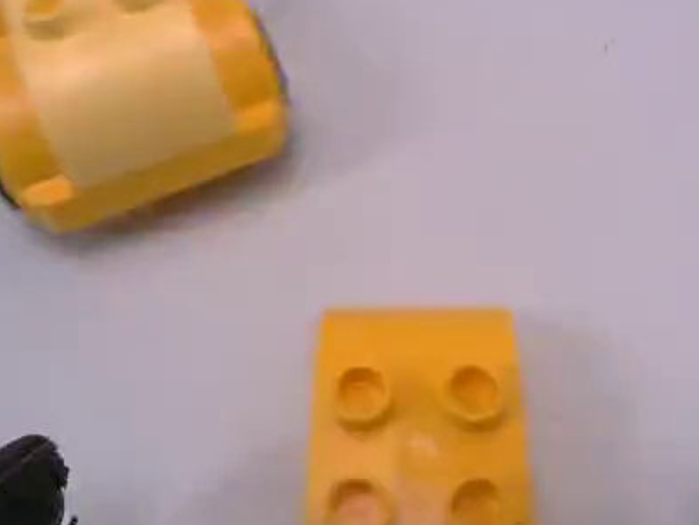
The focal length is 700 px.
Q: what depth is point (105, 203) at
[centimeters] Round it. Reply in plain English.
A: From the lens, point (105, 203) is about 14cm away.
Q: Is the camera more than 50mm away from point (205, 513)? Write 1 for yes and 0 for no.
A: 1
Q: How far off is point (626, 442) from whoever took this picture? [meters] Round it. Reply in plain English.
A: Relative to the camera, point (626, 442) sits at a depth of 0.12m.
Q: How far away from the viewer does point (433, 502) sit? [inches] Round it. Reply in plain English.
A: The z-distance from the camera to point (433, 502) is 4in.
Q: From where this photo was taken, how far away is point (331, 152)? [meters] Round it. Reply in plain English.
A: Measured from the camera, point (331, 152) is 0.16m away.
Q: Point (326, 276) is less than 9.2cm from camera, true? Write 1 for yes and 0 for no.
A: 0
